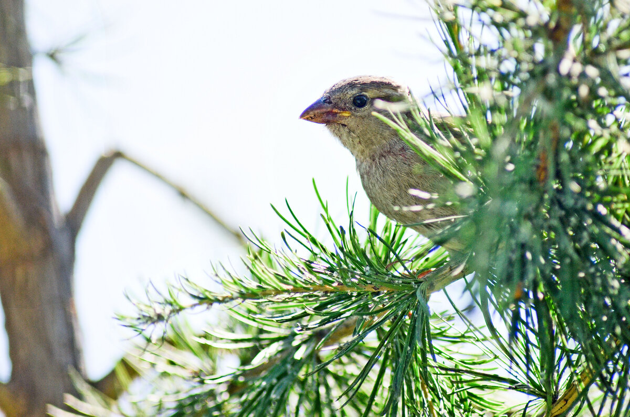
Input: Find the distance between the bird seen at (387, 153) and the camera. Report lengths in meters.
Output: ~0.239 meters
